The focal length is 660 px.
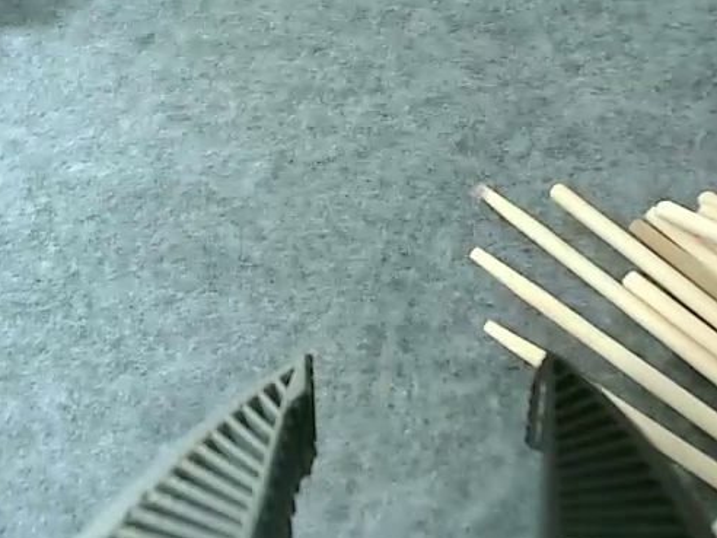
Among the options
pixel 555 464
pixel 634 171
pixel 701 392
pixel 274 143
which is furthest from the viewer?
pixel 274 143

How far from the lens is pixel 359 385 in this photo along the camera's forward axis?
0.664 ft

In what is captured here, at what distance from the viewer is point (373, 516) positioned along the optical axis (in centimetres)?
18.4

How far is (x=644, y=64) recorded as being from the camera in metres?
0.232

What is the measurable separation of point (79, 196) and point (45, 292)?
43mm

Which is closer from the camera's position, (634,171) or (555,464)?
(555,464)

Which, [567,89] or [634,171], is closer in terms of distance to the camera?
[634,171]

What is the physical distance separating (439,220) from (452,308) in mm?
32

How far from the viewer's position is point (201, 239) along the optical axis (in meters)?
0.243

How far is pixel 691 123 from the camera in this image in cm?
21.7

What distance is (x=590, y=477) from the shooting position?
93 millimetres

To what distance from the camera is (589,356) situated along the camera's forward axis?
0.623 feet

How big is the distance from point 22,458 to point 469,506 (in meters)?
0.147

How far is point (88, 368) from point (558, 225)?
16.6cm

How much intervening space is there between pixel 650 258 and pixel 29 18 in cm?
31.5

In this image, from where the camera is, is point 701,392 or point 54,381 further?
point 54,381

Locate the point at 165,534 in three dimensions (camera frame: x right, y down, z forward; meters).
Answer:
(-0.025, 0.034, 0.086)

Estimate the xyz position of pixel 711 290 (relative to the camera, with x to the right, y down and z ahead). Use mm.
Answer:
(100, 6, 185)

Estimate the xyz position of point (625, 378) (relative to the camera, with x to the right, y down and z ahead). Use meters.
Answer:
(0.075, 0.031, 0.184)

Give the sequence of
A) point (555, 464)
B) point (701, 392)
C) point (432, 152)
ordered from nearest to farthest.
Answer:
point (555, 464), point (701, 392), point (432, 152)

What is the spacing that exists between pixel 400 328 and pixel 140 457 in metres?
0.091

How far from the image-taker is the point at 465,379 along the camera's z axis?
0.195 m

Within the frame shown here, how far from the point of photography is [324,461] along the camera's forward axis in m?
0.194
